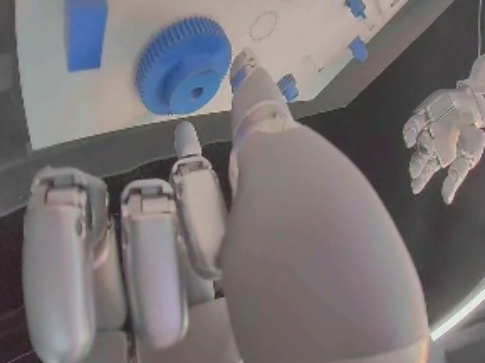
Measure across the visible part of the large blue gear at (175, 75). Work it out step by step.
Physical size ≈ 5.9 cm
Endpoints: (146, 105), (223, 28)
Size in pixels = √((223 − 146)² + (105 − 28)²) = 109 px
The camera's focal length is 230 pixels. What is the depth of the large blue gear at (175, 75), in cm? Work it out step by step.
Depth = focal length × physical size ÷ size in pixels = 230 × 5.9 ÷ 109 = 12.4 cm
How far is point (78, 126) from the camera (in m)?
0.117
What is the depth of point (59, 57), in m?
0.077
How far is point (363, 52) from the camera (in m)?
0.274
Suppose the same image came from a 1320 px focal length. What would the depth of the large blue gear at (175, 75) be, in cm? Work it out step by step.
Depth = focal length × physical size ÷ size in pixels = 1320 × 5.9 ÷ 109 = 71.4 cm
